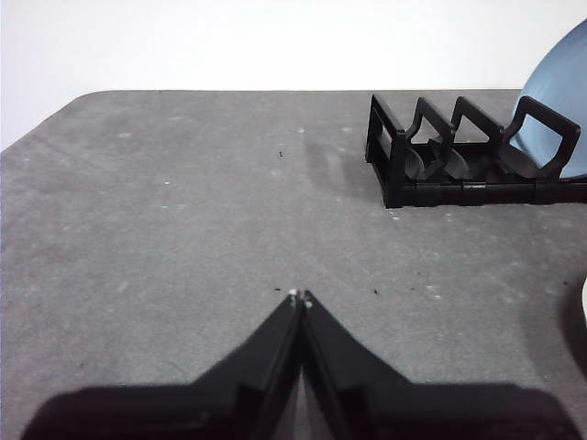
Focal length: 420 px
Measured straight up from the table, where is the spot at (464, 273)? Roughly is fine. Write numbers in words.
zero centimetres
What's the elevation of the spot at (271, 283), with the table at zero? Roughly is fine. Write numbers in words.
zero centimetres
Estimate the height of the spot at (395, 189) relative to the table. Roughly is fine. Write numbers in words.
two centimetres
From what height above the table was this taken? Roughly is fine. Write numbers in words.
twenty-one centimetres
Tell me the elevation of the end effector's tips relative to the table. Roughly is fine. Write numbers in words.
twelve centimetres
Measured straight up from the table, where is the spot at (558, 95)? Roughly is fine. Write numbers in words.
seven centimetres
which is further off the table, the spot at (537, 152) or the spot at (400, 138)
the spot at (400, 138)
